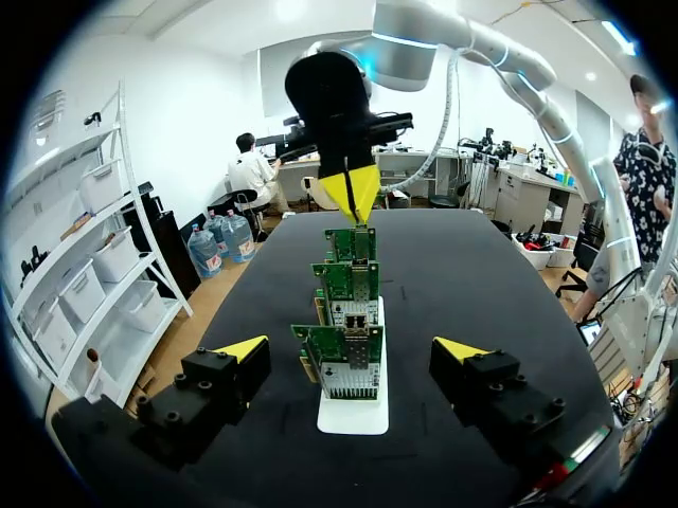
depth to the point at [428, 223]	0.62 metres
the point at [227, 107] z-depth	2.12 metres
the point at [286, 174] distance to camera	2.89 metres
the point at [331, 341] depth value	0.16 metres
the point at [286, 174] → the point at [342, 175] length	3.08 metres
sensor-to-point at [287, 373] distance	0.27 metres
the point at [342, 175] distance from viewpoint	0.16 metres
